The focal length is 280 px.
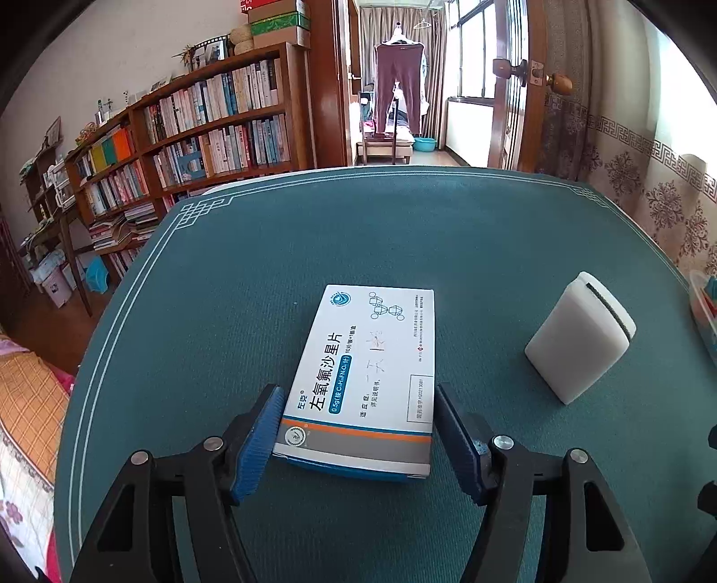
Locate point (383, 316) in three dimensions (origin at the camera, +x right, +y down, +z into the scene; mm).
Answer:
(12, 0, 142)

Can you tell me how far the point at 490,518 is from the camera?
46 millimetres

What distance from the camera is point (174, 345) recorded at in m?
0.16

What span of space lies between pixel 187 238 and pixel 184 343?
0.520ft

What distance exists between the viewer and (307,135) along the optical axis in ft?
3.19

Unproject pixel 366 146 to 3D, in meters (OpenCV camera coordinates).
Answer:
(0.065, -1.891, 2.678)

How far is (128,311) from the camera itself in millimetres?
185

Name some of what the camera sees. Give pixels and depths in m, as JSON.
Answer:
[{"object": "white medicine box", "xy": [365, 372], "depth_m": 0.120}, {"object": "white eraser block", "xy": [580, 343], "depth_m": 0.103}]

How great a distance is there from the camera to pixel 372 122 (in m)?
2.31

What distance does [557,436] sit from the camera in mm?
112

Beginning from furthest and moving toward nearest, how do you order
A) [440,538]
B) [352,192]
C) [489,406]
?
[352,192], [489,406], [440,538]

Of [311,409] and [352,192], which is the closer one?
[311,409]

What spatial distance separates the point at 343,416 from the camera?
4.22 inches

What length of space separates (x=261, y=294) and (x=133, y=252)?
71.36 inches

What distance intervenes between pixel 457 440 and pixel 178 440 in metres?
0.14

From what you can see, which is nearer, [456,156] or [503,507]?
[503,507]

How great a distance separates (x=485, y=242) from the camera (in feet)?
0.74

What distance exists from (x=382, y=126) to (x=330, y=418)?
2.76 meters
